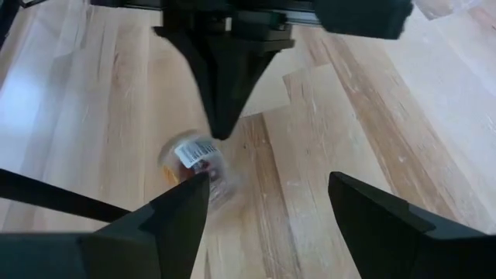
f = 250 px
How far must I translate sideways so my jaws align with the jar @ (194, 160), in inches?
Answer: left: 1.7
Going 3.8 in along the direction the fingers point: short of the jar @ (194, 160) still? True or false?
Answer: false
